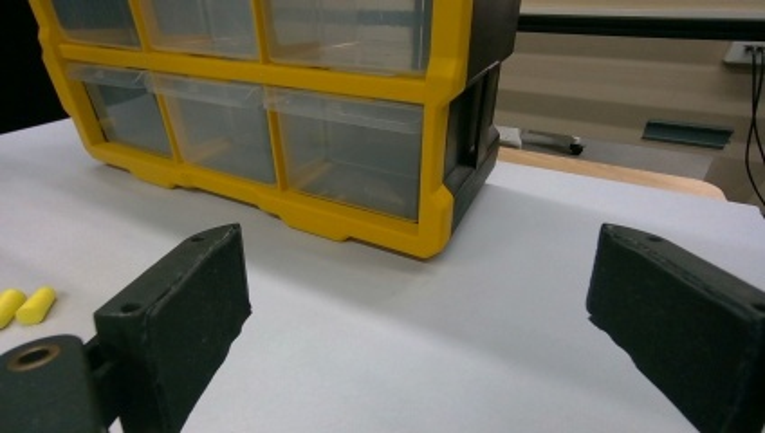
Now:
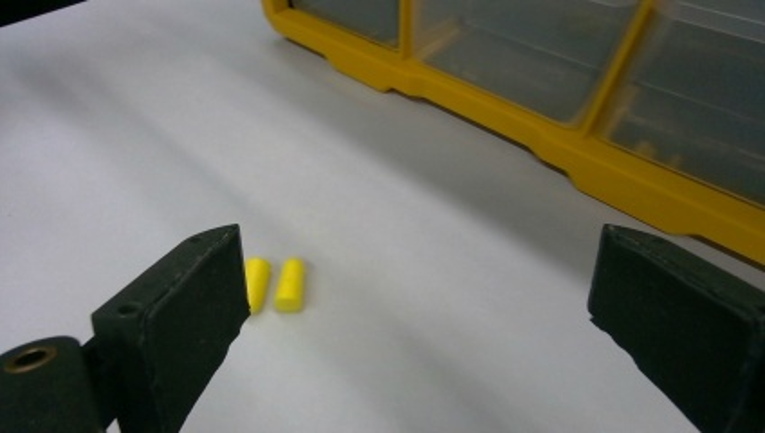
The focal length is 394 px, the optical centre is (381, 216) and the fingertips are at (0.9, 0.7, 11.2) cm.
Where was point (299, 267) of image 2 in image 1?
[47, 292]
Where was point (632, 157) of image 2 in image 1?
[311, 198]
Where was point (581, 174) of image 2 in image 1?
[287, 215]
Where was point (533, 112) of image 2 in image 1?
[255, 182]
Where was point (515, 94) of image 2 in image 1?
[243, 173]
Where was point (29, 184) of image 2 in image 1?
out of view
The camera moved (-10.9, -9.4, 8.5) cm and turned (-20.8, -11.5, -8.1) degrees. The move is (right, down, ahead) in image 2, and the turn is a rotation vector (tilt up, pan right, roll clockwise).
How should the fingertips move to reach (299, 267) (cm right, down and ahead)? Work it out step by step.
Match in image 1: (47, 292)
Lens distortion: small
Without the rotation = (47, 292) rotated by (20.8, 11.5, 8.1) degrees = (164, 109)
Disparity in y = 109 - 267 = -158 px
Pixels from centre = 109 - 216 = -107 px
Depth = (focal length * move down - pixels from centre * move ahead) / disparity = (394 * (-9.4) - (-107) * 8.5) / (-158) = (-3703.6 - (-909.5)) / (-158) = -2794.1 / (-158) = 17.7 cm
Right of the camera = (x - centre x) * depth / focal length = (299 - 381) * 17.7 / 394 = -3.7 cm
Down from the camera = (y - centre y) * depth / focal length = (267 - 216) * 17.7 / 394 = 2.3 cm
From the fingertips = (right, down, depth) - fingertips = (-3.7, 2.3, 17.7) - (0.9, 0.7, 11.2) = (-4.6, 1.6, 6.5) cm
Between the fingers? no
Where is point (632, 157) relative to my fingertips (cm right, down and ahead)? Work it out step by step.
Match in image 1: (311, 198)
Lens distortion: small
Without the rotation = (311, 198) rotated by (20.8, 11.5, 8.1) degrees = (403, 42)
Disparity in x = 403 - 632 = -229 px
Pixels from centre = 403 - 381 = 22 px
Depth = (focal length * move right - pixels from centre * move ahead) / disparity = (394 * (-10.9) - 22 * 8.5) / (-229) = (-4294.6 - 187) / (-229) = -4481.6 / (-229) = 19.6 cm
Right of the camera = (x - centre x) * depth / focal length = (632 - 381) * 19.6 / 394 = 12.5 cm
Down from the camera = (y - centre y) * depth / focal length = (157 - 216) * 19.6 / 394 = -2.9 cm
From the fingertips = (right, down, depth) - fingertips = (12.5, -2.9, 19.6) - (0.9, 0.7, 11.2) = (11.6, -3.6, 8.4) cm
Between the fingers? no
